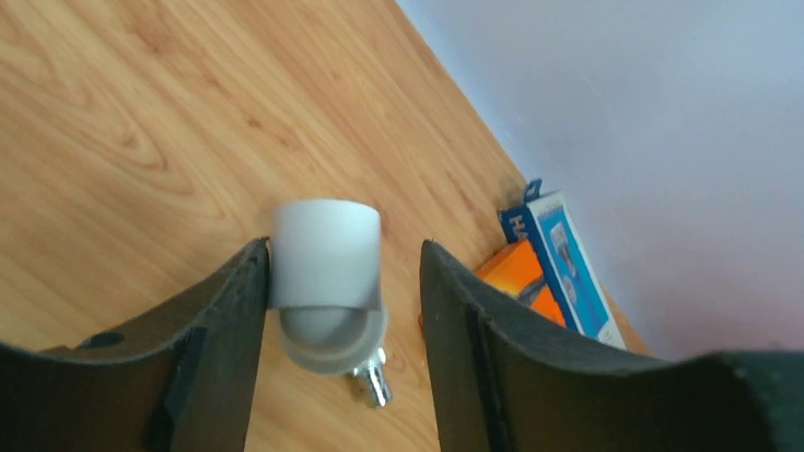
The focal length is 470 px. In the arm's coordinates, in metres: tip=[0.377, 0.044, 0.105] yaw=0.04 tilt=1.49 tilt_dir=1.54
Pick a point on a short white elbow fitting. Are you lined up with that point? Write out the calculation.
Short white elbow fitting: at (325, 296)
Spot straight below the gripper: (344, 249)
Gap right in the picture ≈ -0.007 m
Gap up in the picture ≈ -0.017 m
Picture right, in the arm's axes = (cos(yaw), sin(yaw)) = (cos(0.04), sin(0.04)) = (0.999, 0.040)
Picture up, in the arm's axes = (-sin(yaw), cos(yaw)) = (-0.040, 0.999)
Move = gap right × picture right + gap up × picture up = -0.007 × (0.999, 0.040) + (-0.017) × (-0.040, 0.999) = (-0.006, -0.017) m
Goal = tip + move = (0.377, 0.044) + (-0.006, -0.017) = (0.371, 0.027) m
Distance to move = √((-0.006)² + (-0.017)²) = 0.018 m
Lined up (within 0.02 m)? 0.018 < 0.02, so yes
